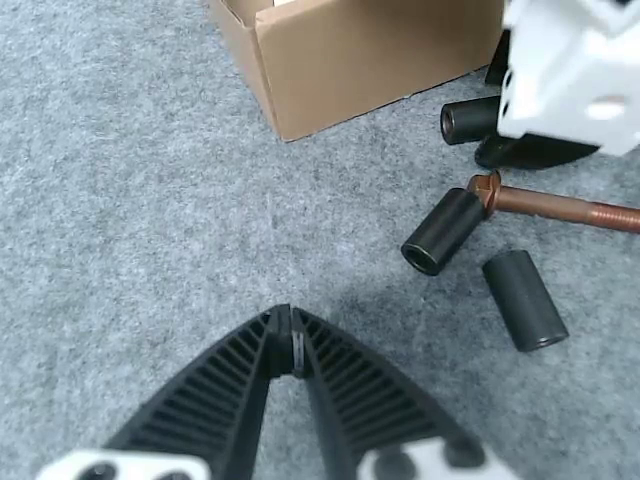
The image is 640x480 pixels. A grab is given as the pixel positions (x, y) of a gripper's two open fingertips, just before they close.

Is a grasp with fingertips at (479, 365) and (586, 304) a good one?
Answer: Yes

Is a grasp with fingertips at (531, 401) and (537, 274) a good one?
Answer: No

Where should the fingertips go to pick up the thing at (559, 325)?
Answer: [[468, 318], [567, 291]]

